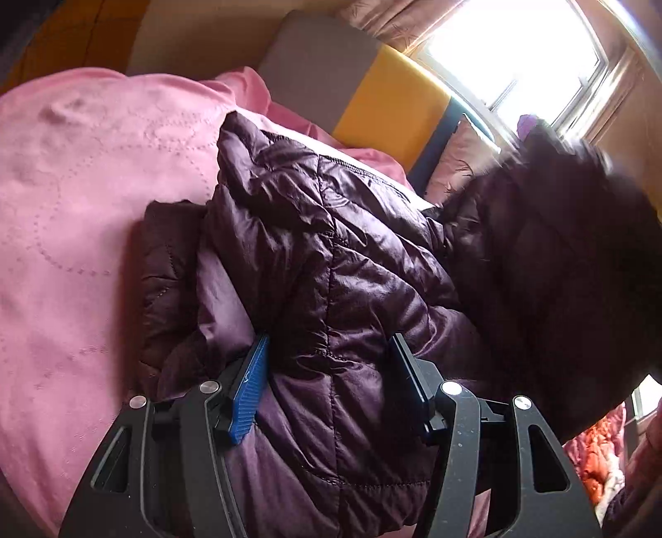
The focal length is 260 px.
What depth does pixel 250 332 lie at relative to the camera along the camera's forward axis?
0.105m

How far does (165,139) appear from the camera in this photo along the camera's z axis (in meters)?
0.216

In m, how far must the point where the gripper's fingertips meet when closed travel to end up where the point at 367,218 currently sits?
0.069

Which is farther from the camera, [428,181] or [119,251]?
[428,181]

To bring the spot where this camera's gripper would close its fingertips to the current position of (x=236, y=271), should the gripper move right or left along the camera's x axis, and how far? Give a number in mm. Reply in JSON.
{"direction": "left", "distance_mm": 41}

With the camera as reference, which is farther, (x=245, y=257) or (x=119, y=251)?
(x=119, y=251)

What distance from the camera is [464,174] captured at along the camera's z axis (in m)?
0.987

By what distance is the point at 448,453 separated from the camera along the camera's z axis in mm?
47

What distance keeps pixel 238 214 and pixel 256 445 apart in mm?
97

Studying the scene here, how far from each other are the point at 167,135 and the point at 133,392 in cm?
27.8

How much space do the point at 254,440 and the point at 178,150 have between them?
0.912 ft

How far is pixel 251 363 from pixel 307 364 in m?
0.023

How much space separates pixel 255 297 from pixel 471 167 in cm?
121.4

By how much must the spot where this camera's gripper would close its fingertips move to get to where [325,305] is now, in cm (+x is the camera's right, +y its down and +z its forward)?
(-0.2, -2.3, -2.5)

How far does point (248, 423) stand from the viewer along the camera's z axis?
0.236ft

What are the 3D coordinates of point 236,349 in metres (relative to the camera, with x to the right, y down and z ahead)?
(-0.038, 0.029, 0.095)

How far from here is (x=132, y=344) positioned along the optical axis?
10.7cm

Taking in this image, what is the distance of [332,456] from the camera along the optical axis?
79mm

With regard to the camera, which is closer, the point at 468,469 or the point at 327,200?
the point at 468,469

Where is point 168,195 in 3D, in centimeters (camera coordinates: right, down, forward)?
(-14.0, -7.0, 18.0)

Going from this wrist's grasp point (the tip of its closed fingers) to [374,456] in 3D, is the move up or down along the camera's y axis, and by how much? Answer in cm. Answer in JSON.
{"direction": "down", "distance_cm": 3.6}

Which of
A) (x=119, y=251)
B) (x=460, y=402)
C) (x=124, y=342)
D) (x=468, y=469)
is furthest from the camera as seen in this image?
(x=119, y=251)

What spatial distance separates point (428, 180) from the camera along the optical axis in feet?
3.511

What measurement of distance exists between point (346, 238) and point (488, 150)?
1.247m

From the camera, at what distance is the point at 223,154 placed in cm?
12.0

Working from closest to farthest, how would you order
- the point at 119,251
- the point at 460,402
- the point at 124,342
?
the point at 460,402 → the point at 124,342 → the point at 119,251

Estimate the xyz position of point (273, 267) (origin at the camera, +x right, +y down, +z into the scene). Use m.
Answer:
(-0.025, -0.004, 0.108)
